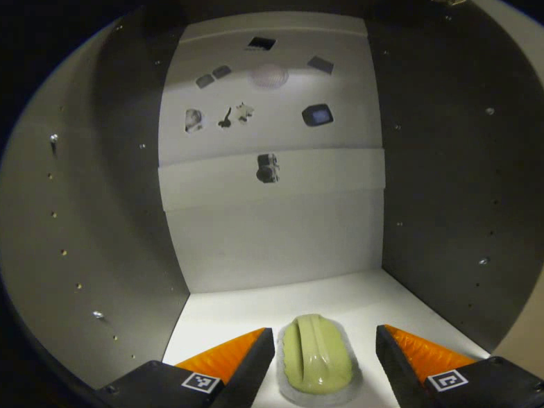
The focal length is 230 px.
Q: Where along the depth axis is the white shelf seen at column 380, row 301, counting from the camera? Roughly is fine.
A: 0.26 metres
Q: Let me check the distance from the back panel seen at column 269, row 117 to the white shelf seen at column 380, row 301. Roughly is fine.
A: 0.35 metres
Q: camera distance: the surface at column 369, row 319 less than the back panel seen at column 269, row 117?
A: yes
